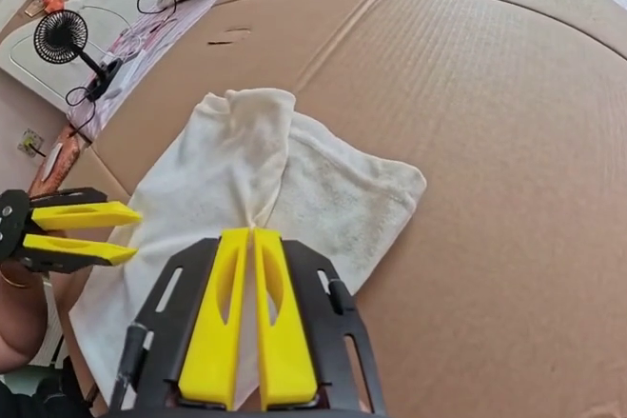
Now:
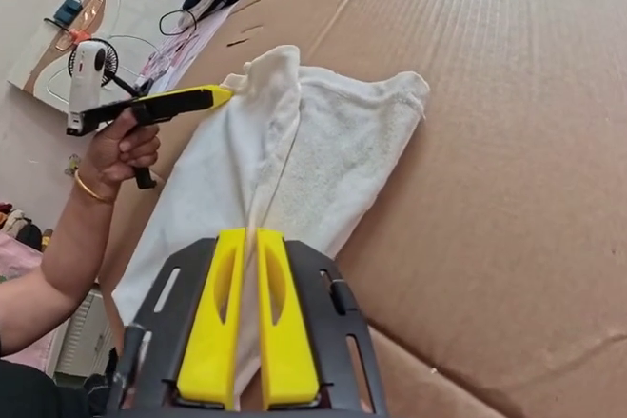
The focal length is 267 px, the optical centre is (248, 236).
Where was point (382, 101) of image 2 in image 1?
[376, 185]
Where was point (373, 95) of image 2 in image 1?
[367, 173]
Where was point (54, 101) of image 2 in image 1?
[16, 71]
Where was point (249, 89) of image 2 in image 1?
[229, 120]
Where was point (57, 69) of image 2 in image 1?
[22, 37]
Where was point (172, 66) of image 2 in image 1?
[144, 49]
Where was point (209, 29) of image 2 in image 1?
[190, 16]
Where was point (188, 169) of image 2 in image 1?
[156, 195]
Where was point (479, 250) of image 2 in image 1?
[437, 354]
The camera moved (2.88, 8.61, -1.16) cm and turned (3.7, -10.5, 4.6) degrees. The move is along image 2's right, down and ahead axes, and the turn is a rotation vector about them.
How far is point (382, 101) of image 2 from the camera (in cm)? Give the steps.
Match in image 1: (376, 185)
Lens distortion: too large to triangulate
Estimated depth ≈ 22.6 cm
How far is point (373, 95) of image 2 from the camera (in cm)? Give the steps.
Match in image 1: (367, 173)
Lens distortion: too large to triangulate
Estimated depth ≈ 24.2 cm
